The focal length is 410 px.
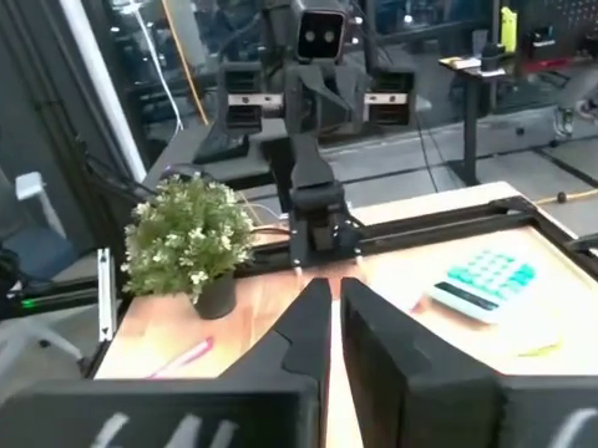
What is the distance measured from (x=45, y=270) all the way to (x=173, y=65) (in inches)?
90.15

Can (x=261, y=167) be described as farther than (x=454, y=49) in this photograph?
No

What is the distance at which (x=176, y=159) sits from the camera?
1183mm

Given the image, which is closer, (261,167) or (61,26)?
(261,167)

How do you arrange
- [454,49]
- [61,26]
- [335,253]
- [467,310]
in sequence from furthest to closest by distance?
[454,49]
[61,26]
[335,253]
[467,310]

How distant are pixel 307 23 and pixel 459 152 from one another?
120.45 inches

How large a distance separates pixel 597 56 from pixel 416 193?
46.34 inches

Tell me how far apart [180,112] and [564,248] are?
3381mm

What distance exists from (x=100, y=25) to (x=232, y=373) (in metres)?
3.82

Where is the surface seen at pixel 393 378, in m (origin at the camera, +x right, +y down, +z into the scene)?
(0.015, 0.025, 0.063)

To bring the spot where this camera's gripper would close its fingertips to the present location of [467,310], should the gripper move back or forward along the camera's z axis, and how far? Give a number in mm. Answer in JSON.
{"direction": "forward", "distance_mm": 411}

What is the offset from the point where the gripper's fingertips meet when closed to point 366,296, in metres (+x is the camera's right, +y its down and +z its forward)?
(0.004, -0.002, -0.020)

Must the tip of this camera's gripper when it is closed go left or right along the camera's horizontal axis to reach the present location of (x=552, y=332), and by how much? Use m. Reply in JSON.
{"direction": "right", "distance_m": 0.300}

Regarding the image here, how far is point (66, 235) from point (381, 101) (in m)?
1.80

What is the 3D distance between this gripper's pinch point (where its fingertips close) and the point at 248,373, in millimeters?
54

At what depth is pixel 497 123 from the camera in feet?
11.22

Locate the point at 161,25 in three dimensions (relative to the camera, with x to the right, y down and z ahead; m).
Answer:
(-1.108, -1.599, 3.212)

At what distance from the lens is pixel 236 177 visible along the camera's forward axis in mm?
1011

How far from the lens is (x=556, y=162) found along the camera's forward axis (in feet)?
8.94

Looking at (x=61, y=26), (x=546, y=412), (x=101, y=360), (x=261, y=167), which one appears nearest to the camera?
(x=546, y=412)

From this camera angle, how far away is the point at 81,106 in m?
2.92

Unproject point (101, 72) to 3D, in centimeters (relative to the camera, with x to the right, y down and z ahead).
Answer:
(-153.6, -117.7, 310.6)

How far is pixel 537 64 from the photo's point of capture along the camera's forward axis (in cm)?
202.0

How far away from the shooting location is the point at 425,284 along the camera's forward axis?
614mm

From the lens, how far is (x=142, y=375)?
550 millimetres

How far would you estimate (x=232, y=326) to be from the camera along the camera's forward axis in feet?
1.99
